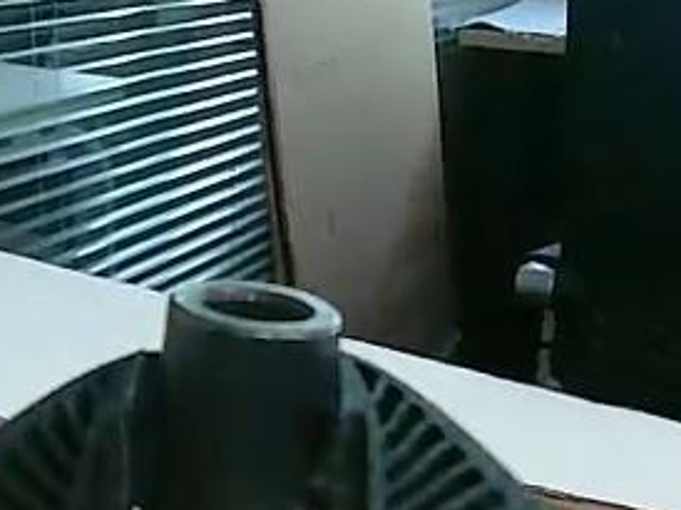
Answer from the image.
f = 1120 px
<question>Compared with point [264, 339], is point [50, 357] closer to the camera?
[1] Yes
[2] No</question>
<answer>2</answer>
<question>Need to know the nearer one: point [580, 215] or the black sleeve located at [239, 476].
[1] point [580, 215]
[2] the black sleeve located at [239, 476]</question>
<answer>2</answer>
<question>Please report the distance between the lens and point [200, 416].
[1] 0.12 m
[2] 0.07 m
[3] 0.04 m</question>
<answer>1</answer>
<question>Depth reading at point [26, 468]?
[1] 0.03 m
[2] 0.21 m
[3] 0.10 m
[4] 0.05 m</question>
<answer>3</answer>
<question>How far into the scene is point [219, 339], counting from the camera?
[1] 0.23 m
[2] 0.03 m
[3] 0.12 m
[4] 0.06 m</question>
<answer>3</answer>
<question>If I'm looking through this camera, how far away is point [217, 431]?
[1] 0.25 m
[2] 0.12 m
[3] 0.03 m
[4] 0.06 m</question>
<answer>2</answer>
